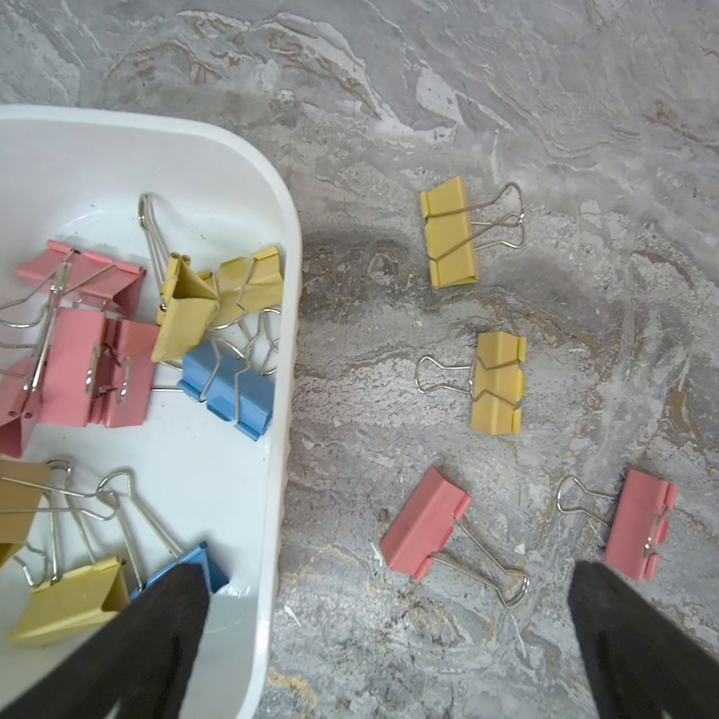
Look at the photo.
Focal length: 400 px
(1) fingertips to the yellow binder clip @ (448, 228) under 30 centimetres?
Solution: yes
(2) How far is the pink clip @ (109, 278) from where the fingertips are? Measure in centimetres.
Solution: I'd put it at 20.4 centimetres.
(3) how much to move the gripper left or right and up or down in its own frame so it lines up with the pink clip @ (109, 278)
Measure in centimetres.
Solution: Shift 14.7 centimetres left and 2.8 centimetres up.
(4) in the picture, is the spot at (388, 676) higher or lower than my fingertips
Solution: In the picture, the spot at (388, 676) appears lower than the fingertips.
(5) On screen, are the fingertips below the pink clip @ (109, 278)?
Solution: Yes.
